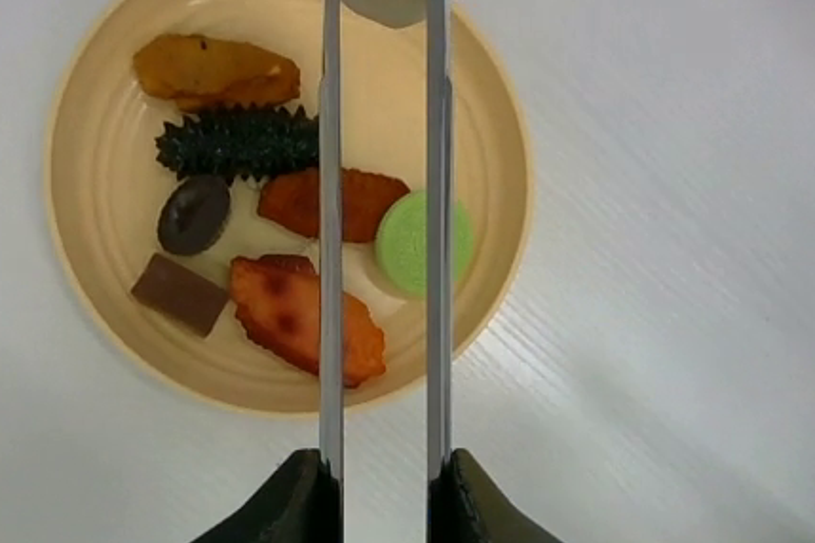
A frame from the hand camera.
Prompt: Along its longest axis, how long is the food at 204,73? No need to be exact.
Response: 3in

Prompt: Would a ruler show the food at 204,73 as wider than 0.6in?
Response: Yes

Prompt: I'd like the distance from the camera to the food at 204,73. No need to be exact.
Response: 12in

